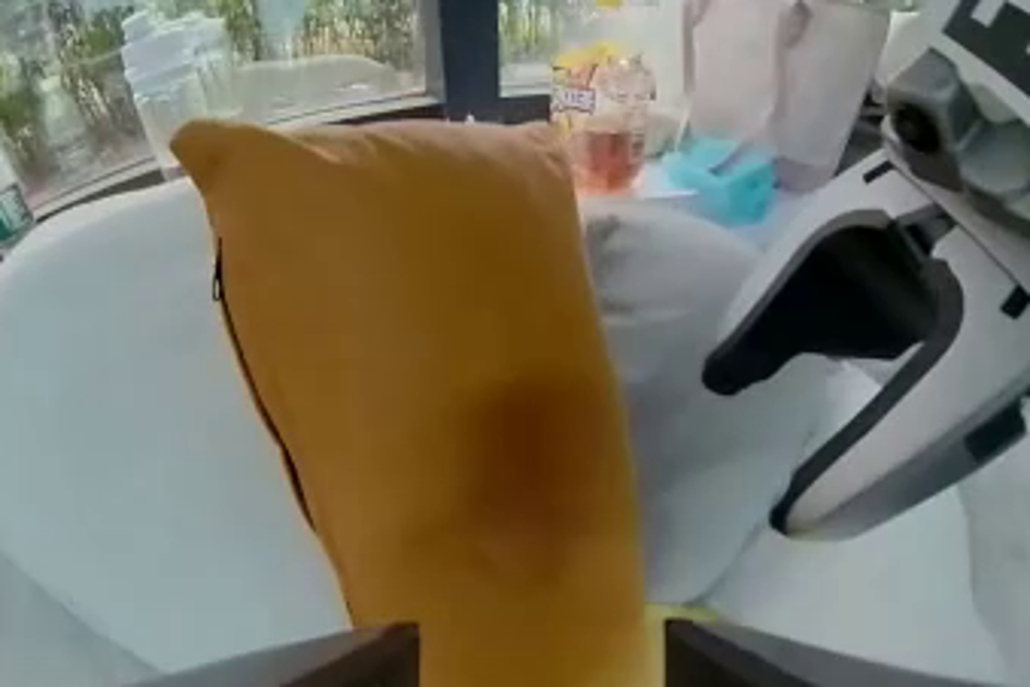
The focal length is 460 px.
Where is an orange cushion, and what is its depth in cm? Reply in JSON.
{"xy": [408, 302], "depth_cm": 18.0}
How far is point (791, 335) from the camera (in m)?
0.174
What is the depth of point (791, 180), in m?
0.533
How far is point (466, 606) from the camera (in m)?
0.209
